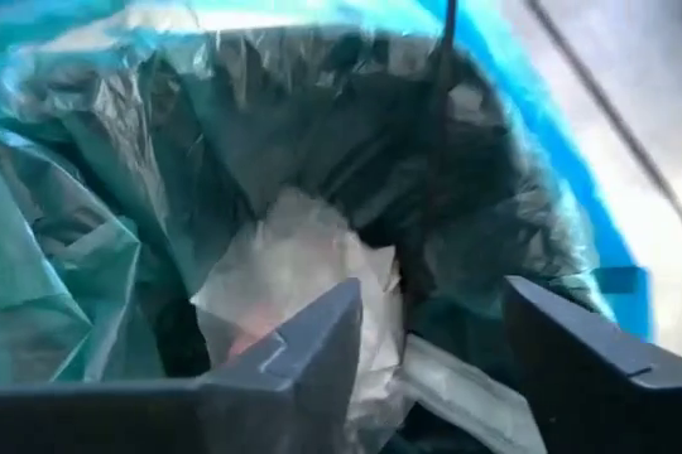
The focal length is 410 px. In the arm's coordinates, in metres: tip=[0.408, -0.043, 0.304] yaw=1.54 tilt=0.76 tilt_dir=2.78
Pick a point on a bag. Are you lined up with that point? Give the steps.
Bag: pixel (70, 254)
Spot straight below the gripper: (407, 310)
Error right in the image ≈ -0.092 m
Error up in the image ≈ 0.009 m
Image right, in the arm's axes = (cos(yaw), sin(yaw)) = (cos(1.54), sin(1.54)) = (0.031, 1.000)
Image up, in the arm's axes = (-sin(yaw), cos(yaw)) = (-1.000, 0.031)
Move = error right × image right + error up × image up = -0.092 × (0.031, 1.000) + 0.009 × (-1.000, 0.031) = (-0.012, -0.092) m
Target = tip + move = (0.408, -0.043) + (-0.012, -0.092) = (0.396, -0.135) m
Distance to move = √((-0.012)² + (-0.092)²) = 0.093 m
Lined up (within 0.02 m)? 0.093 ≥ 0.02, so no
